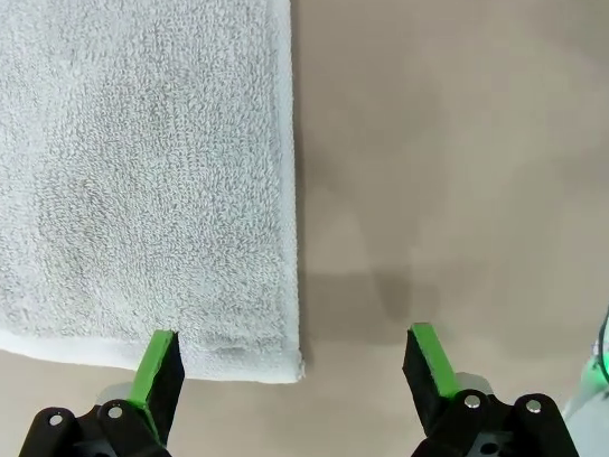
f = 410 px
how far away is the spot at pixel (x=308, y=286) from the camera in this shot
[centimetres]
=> 15.1 cm
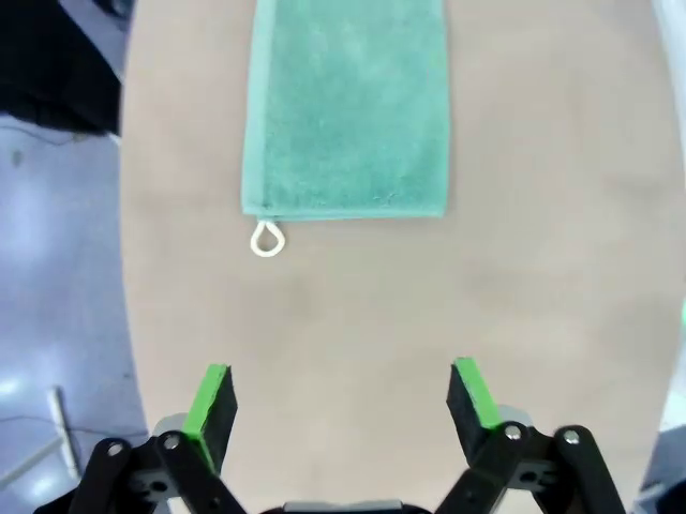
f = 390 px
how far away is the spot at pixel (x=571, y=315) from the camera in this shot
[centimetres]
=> 31.9 cm
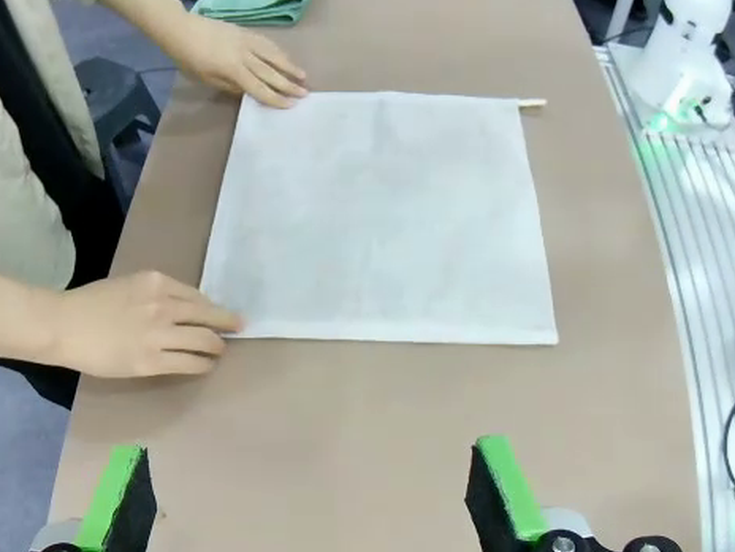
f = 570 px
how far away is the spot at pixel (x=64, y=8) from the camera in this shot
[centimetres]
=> 238.7 cm
